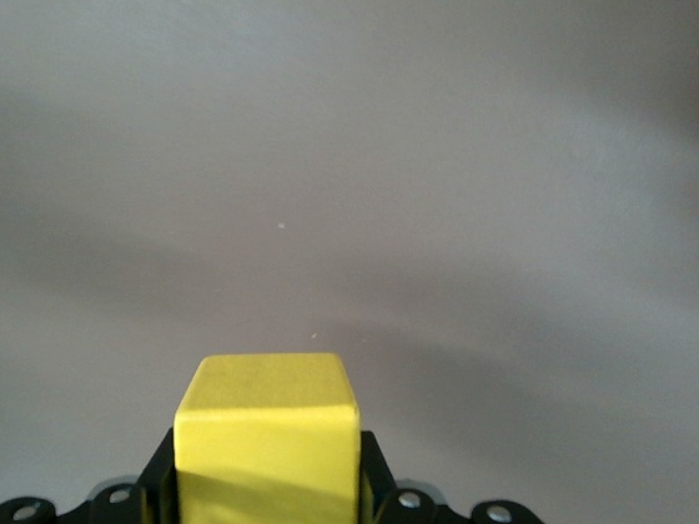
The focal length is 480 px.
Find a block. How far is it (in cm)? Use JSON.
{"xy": [267, 424], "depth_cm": 12.5}
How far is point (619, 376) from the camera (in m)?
0.35
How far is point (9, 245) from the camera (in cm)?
35.6
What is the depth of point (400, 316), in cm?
34.9
